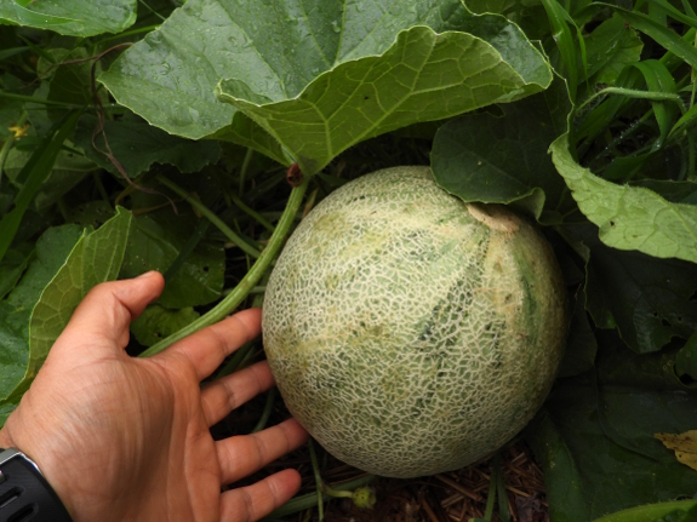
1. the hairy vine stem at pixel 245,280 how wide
My estimate is 0.3 inches.
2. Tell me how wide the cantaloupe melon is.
It's about 5.9 inches across.
